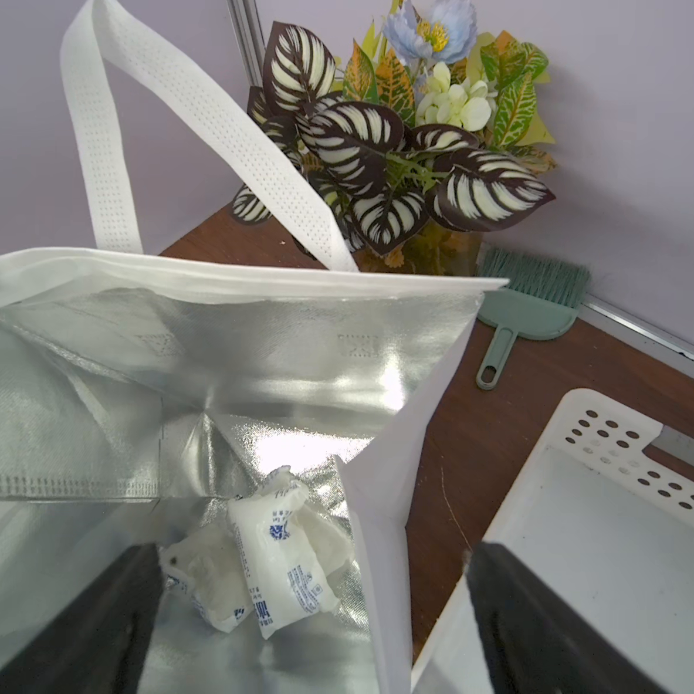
How far must the arm move sideways so the gripper is aligned with the ice pack at (280, 569)? Answer in meters. Reply in plain English.
Roughly 0.015 metres to the left.
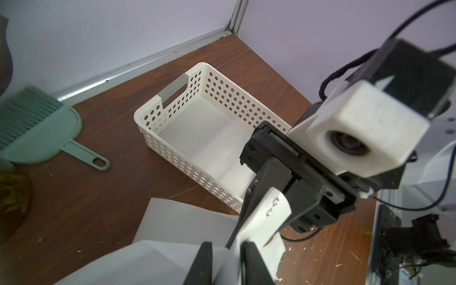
How far must the arm move sideways so the gripper is aligned with the strap at (268, 209)? Answer in meters. Reply in plain English.
Roughly 0.024 metres to the right.
